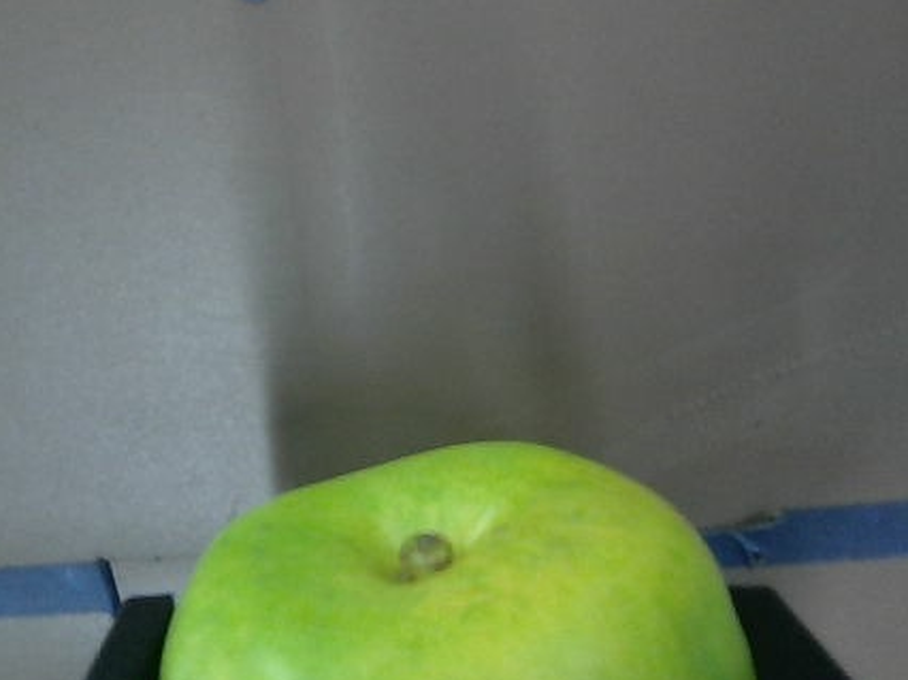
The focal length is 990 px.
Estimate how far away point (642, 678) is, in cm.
11.5
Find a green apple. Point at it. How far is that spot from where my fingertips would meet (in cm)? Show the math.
Where the fingertips would meet: pixel (443, 623), depth ≈ 16.0 cm
Green apple: pixel (487, 608), depth ≈ 12.0 cm
Ahead = object depth - fingertip depth = 12.0 - 16.0 = -4.0 cm
Right of the fingertips ≈ 0.2 cm
Down from the fingertips ≈ -1.6 cm
Distance = √(ahead² + right² + down²) = √((-4.0)² + 0.2² + (-1.6)²) = 4.3 cm
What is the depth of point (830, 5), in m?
0.151
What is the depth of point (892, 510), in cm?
16.3
